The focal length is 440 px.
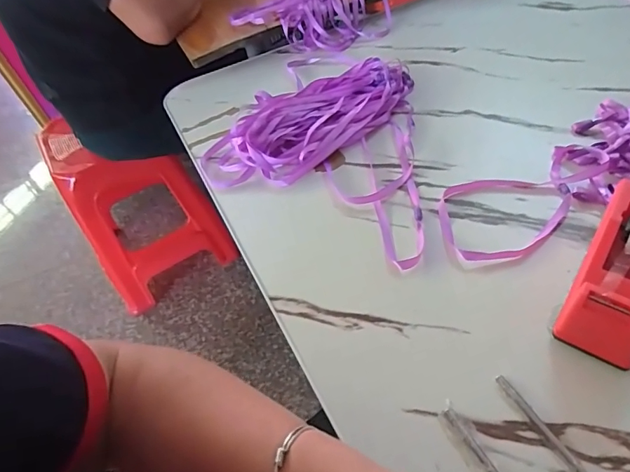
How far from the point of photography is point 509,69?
25.68 inches

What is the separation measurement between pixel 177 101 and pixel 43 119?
966mm

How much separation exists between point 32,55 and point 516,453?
106.8cm

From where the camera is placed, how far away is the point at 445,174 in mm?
515

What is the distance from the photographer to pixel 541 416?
0.32m

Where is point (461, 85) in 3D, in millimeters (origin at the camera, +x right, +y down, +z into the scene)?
(228, -234, 655)

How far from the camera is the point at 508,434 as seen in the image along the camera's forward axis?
0.32m

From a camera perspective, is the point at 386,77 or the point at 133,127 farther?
the point at 133,127

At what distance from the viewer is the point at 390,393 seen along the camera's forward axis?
359 millimetres

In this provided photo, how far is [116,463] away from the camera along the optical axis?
1.005 feet

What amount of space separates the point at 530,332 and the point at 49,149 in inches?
49.43

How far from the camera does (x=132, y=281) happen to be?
4.339ft

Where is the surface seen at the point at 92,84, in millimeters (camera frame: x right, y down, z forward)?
(-446, -312, 963)

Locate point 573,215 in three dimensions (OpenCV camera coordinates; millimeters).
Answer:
(272, -21, 435)

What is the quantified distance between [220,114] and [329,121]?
0.660 ft

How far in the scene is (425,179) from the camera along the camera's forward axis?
51.6cm

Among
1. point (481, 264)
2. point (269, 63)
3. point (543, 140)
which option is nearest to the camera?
point (481, 264)

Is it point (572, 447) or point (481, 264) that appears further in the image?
point (481, 264)

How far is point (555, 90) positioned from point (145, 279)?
3.944 feet

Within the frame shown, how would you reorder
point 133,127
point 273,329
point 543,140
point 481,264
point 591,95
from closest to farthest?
point 481,264
point 543,140
point 591,95
point 133,127
point 273,329

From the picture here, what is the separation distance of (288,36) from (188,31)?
20.1cm

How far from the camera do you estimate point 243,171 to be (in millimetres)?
580

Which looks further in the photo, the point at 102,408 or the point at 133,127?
the point at 133,127
